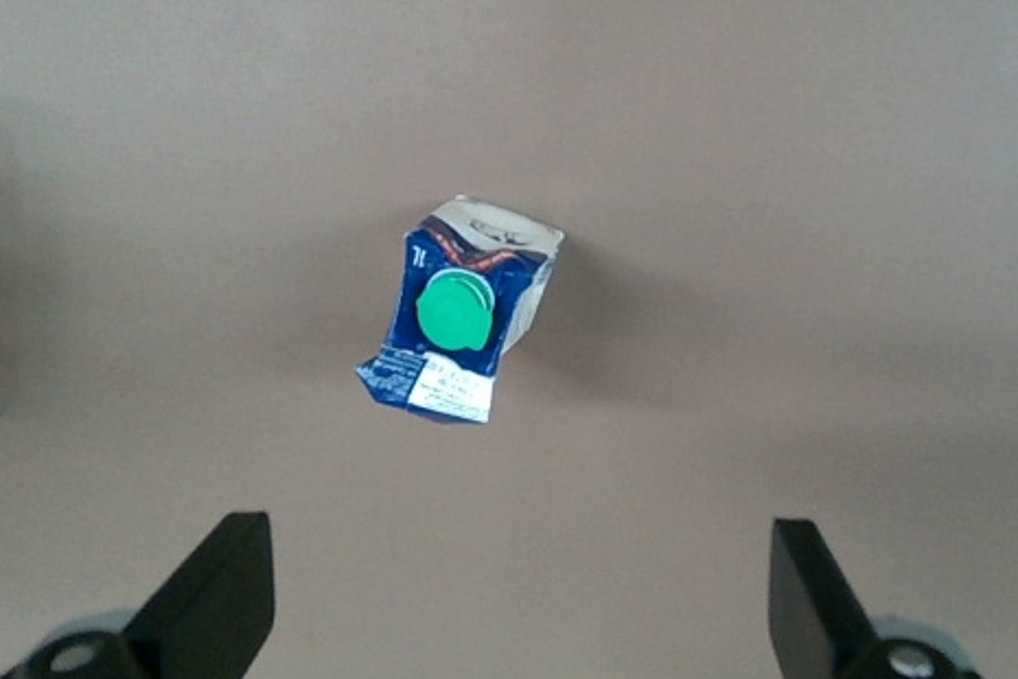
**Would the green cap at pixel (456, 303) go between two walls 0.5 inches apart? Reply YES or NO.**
NO

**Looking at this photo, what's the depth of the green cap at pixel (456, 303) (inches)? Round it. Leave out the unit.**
14

